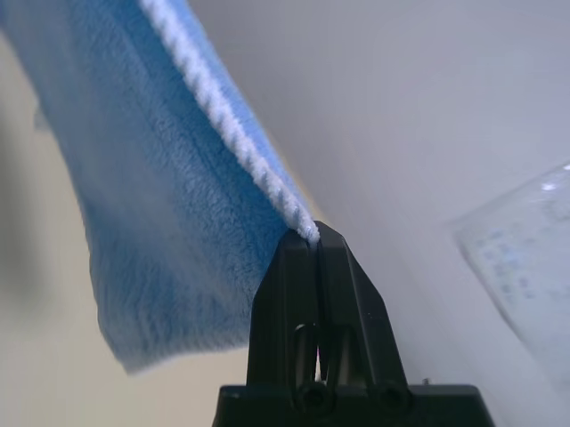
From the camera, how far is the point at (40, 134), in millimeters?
Around 366 mm

